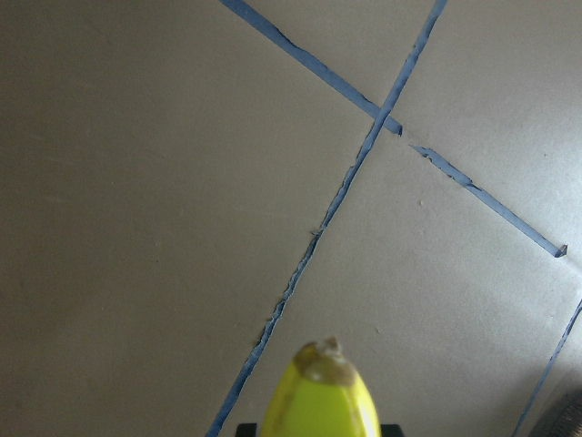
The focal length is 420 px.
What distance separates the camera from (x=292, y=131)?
318 mm

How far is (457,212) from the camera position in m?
0.407

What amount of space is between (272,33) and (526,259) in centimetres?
36.5

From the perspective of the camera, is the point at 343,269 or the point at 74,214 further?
the point at 343,269

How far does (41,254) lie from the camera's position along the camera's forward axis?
266mm

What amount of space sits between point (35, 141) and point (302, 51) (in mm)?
186

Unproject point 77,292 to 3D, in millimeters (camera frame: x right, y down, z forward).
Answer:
(-142, 48, 280)

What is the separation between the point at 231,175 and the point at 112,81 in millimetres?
97

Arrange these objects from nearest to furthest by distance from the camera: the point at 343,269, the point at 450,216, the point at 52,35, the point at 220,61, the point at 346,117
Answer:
the point at 52,35 < the point at 220,61 < the point at 346,117 < the point at 343,269 < the point at 450,216

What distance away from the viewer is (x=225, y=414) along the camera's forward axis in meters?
0.347

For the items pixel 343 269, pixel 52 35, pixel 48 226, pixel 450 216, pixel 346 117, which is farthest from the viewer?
pixel 450 216

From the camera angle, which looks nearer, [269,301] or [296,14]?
[296,14]

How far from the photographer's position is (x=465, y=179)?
0.402 meters

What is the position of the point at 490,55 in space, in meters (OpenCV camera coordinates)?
(0.180, -0.150, 0.382)

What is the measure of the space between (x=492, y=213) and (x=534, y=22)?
0.184 meters

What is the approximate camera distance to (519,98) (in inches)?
16.09

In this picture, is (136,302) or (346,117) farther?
(346,117)

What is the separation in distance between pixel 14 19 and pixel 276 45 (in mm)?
159

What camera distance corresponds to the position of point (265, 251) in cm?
33.1

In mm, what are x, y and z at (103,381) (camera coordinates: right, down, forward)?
(-134, 114, 300)

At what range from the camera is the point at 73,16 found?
0.246m

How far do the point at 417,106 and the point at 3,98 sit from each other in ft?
0.983

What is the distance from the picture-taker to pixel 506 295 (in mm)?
464
